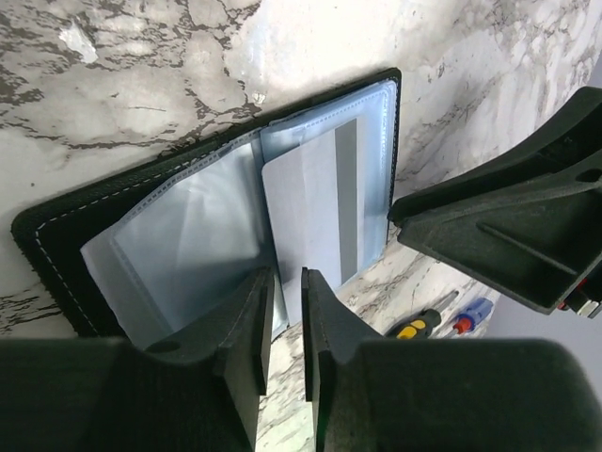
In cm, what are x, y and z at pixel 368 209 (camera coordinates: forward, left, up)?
(18.5, -3.2, 1.1)

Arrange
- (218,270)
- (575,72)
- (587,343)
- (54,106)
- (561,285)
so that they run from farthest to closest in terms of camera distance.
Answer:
1. (587,343)
2. (575,72)
3. (561,285)
4. (218,270)
5. (54,106)

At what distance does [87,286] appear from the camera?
4.04 inches

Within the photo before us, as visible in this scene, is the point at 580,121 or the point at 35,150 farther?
the point at 580,121

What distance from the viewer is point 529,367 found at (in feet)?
0.104

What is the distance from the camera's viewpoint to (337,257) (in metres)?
0.179

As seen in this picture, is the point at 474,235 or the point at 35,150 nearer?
the point at 35,150

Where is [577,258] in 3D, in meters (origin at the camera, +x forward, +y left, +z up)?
(0.165, -0.123, -0.013)

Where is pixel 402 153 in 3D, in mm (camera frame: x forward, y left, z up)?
(210, -56, 44)

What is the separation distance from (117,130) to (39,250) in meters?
0.036

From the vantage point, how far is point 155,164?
0.106 metres

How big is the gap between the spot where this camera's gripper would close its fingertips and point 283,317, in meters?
0.033

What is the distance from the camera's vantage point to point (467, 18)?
8.17 inches

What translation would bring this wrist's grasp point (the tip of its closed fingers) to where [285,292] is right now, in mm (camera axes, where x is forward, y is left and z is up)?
(14, 2, -8)

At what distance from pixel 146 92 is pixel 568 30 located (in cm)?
42.9

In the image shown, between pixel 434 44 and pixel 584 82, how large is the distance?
1.481 ft

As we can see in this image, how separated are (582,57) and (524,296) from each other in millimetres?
427

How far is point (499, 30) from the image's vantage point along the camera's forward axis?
0.800ft

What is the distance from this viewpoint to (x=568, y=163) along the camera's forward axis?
0.186 metres

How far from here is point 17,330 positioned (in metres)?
0.097

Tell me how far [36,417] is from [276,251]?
0.397 feet

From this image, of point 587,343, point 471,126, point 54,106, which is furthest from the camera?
point 587,343

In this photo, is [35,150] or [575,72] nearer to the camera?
[35,150]

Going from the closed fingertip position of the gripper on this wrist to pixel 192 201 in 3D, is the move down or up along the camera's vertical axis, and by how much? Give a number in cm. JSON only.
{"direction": "up", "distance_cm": 2.8}

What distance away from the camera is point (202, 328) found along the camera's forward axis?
85 millimetres

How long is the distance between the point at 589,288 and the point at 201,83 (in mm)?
191

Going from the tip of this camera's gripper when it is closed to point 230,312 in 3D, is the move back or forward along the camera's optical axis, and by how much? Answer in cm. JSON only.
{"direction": "back", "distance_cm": 5.4}
